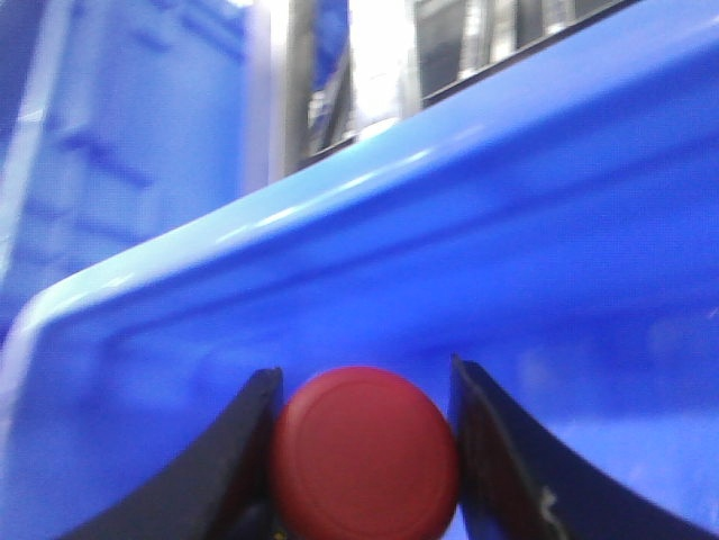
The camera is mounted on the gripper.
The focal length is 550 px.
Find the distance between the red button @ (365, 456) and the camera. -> Approx. 0.094 m.
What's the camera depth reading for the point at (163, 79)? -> Approx. 0.372 m.
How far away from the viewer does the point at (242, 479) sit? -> Approx. 0.082 m.
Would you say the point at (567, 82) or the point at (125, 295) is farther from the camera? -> The point at (125, 295).
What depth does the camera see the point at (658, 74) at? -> Approx. 0.096 m.
